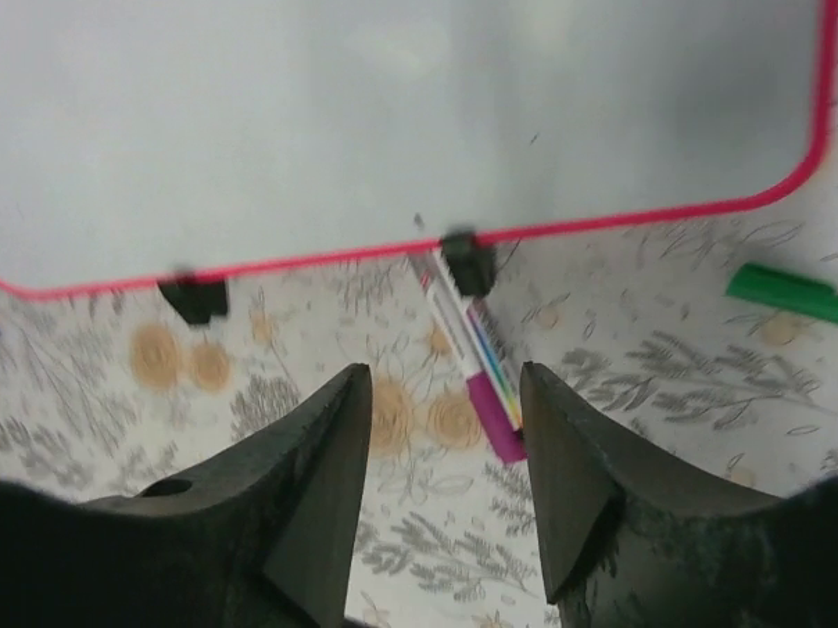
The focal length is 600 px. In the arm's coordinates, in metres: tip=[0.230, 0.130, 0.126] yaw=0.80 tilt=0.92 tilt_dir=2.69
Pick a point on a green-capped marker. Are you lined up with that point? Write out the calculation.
Green-capped marker: pixel (767, 287)
Spot straight below the gripper: (555, 338)
Error right in the picture ≈ 0.081 m
Error up in the picture ≈ 0.021 m
Picture right, in the arm's axes = (cos(yaw), sin(yaw)) = (cos(0.80), sin(0.80)) = (0.697, 0.717)
Picture up, in the arm's axes = (-sin(yaw), cos(yaw)) = (-0.717, 0.697)
Move = error right · picture right + error up · picture up = 0.081 · (0.697, 0.717) + 0.021 · (-0.717, 0.697) = (0.041, 0.073) m
Goal = tip + move = (0.230, 0.130) + (0.041, 0.073) = (0.271, 0.203) m
Length of the move = √(0.041² + 0.073²) = 0.084 m
Lined up (within 0.02 m)? 0.084 ≥ 0.02, so no
